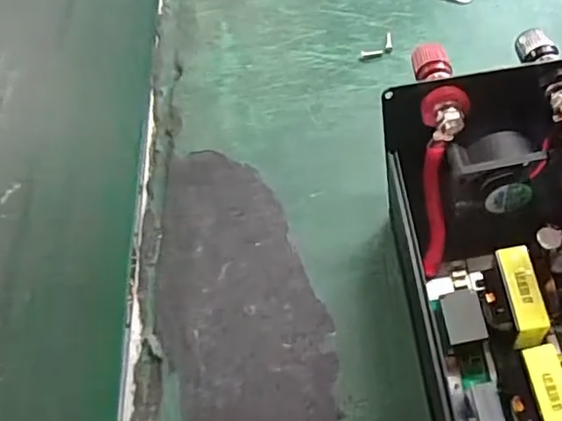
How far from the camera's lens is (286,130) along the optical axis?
12.47 inches

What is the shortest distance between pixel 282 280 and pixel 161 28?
0.191 meters

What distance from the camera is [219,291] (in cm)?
28.3

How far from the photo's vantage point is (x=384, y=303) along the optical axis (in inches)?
10.55

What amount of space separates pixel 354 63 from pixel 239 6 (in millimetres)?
89

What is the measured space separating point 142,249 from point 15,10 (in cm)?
50.8

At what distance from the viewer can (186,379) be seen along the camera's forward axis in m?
0.267

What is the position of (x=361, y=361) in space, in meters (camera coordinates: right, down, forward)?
(0.037, 0.065, 0.258)

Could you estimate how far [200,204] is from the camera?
1.004ft

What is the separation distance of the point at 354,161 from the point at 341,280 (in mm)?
66

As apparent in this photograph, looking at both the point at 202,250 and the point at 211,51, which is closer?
the point at 202,250

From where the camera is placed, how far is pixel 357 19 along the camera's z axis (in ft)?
1.135

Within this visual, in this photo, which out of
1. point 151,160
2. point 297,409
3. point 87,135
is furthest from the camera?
point 87,135

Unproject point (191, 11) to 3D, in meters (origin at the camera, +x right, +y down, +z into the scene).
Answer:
(-0.057, -0.129, 0.370)

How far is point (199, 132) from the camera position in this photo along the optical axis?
32.3cm

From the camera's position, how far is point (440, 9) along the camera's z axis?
1.111 feet

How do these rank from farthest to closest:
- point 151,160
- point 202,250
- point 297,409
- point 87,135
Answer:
point 87,135 → point 151,160 → point 202,250 → point 297,409

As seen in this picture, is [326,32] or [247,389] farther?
[326,32]

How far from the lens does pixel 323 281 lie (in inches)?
10.85

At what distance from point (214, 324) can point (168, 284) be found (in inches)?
1.22

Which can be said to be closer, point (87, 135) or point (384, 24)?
point (384, 24)

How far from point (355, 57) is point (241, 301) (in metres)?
0.156

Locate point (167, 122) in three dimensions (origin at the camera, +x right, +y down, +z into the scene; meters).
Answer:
(-0.062, -0.051, 0.333)
